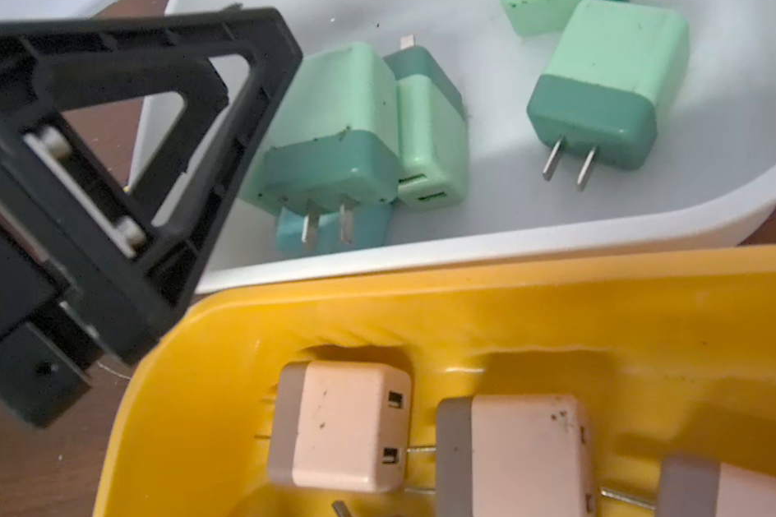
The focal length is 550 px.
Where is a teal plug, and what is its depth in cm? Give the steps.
Location: (604, 90)
Edges: (547, 66), (663, 119)
Size in the image = √((663 - 547)² + (119 - 66)²) = 128 px
Physical size ≈ 4.2 cm
Depth = focal length × physical size / size in the image = 550 × 4.2 / 128 = 18.0 cm
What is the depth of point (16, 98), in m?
0.117
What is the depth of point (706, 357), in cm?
16.2
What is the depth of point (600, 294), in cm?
13.4
